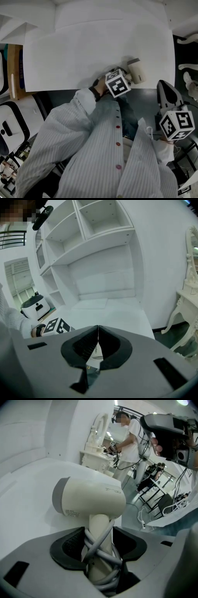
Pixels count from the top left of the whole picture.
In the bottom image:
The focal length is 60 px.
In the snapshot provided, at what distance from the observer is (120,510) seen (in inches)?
3.39

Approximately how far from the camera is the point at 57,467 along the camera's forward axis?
23.9 cm

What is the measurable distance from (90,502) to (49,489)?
163mm

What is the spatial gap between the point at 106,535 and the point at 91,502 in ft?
0.161

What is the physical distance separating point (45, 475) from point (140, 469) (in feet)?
3.624

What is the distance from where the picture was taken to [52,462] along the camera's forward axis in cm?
26.6

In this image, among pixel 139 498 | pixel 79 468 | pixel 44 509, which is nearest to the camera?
pixel 44 509

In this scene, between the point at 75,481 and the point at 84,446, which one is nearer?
the point at 75,481

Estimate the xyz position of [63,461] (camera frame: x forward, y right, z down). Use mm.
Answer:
(303, -230, -245)

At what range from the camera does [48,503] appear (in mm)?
122

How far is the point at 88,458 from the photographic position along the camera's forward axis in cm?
78.7

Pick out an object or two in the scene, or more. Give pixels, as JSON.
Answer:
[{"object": "person", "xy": [131, 442]}]

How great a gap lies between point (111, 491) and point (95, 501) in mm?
28

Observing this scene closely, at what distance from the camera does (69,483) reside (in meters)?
0.078

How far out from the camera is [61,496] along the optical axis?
0.073m

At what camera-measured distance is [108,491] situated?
0.082m

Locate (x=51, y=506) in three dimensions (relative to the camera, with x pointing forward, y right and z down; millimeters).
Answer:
(122, -120, 18)

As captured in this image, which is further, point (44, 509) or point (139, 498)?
point (139, 498)
